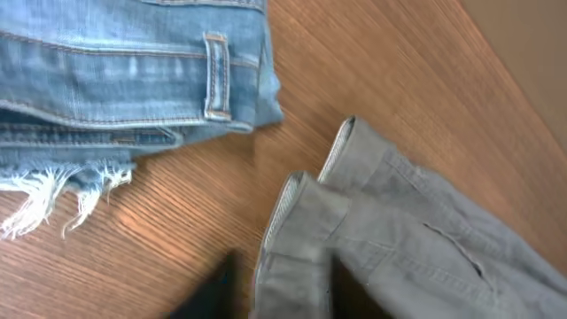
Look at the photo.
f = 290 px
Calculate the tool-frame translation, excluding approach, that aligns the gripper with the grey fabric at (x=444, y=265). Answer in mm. 168 right, 157 down
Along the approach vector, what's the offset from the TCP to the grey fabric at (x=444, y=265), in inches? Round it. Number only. 6
